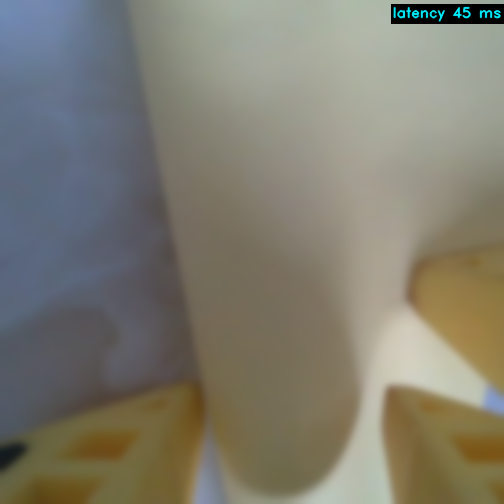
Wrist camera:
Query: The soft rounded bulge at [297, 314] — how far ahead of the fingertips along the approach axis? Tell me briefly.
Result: 0.3 inches ahead.
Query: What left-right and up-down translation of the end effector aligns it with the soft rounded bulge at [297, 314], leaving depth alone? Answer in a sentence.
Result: Adjust 0.0 inches to the right and 0.8 inches up.
